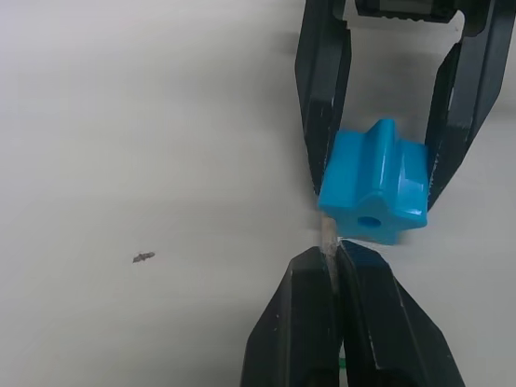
Q1. What's the minimum gripper opening that fits around the sky blue block at <375, 179>, in cm?
A1. Approx. 3.1 cm.

